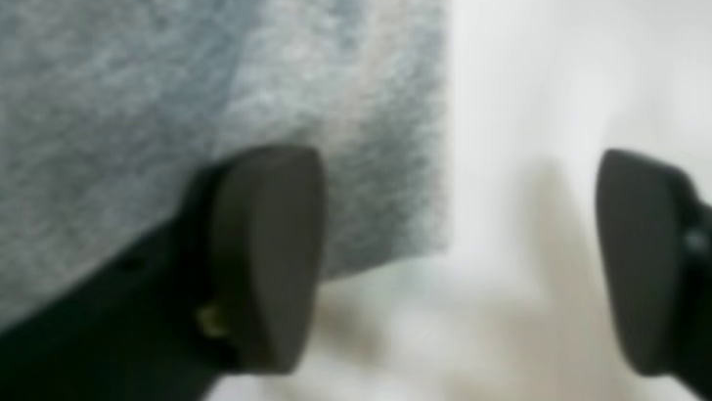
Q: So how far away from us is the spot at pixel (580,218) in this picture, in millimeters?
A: 121
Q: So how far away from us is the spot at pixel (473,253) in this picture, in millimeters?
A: 125
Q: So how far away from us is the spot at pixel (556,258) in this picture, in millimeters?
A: 122
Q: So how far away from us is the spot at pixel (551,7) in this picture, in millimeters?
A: 121
